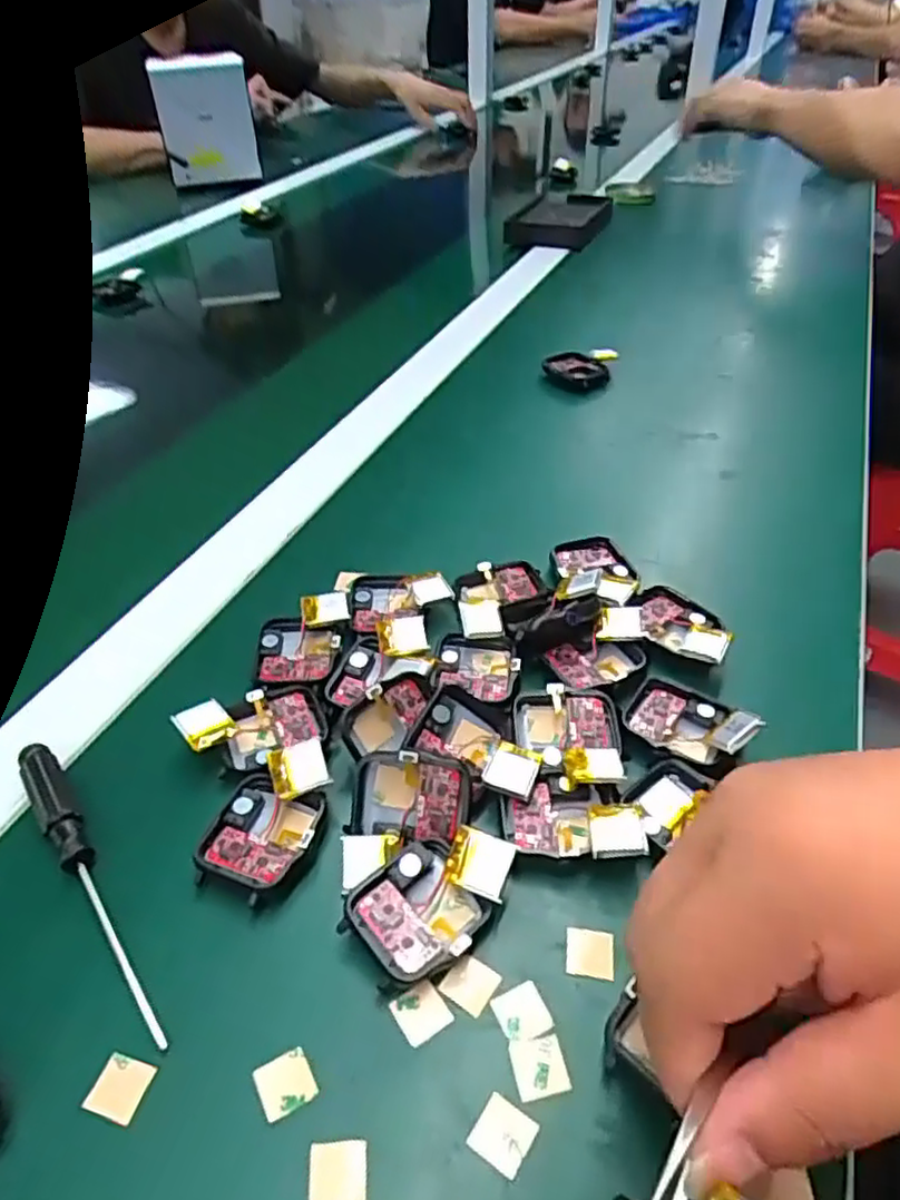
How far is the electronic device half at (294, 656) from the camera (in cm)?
34.9
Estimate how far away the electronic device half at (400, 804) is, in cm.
28.0
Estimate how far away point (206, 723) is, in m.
0.305
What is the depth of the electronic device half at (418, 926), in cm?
25.5
